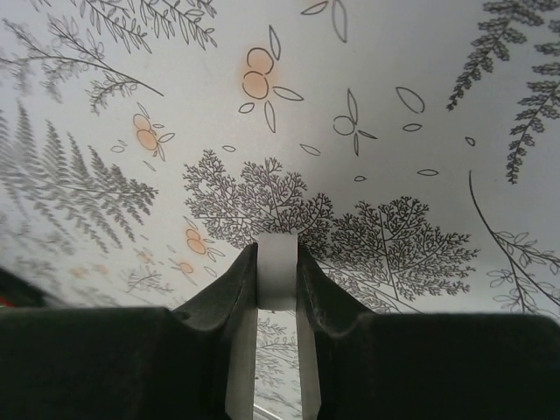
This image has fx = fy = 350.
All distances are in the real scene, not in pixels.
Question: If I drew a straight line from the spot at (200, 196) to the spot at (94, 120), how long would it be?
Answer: 5.9 cm.

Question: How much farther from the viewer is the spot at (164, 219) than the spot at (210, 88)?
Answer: 5.7 cm.

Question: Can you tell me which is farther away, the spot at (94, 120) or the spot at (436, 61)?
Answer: The spot at (94, 120).

